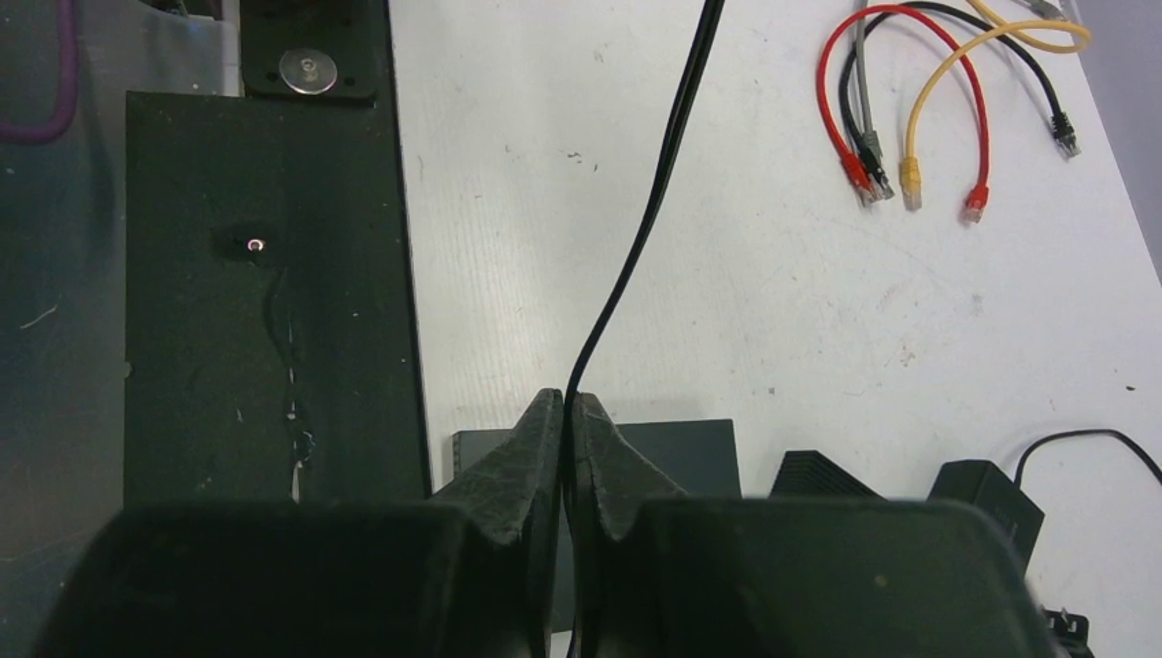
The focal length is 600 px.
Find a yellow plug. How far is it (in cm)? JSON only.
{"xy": [909, 165], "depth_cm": 47.7}
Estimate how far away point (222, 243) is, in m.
0.300
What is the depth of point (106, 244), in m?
0.283
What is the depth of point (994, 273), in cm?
49.2
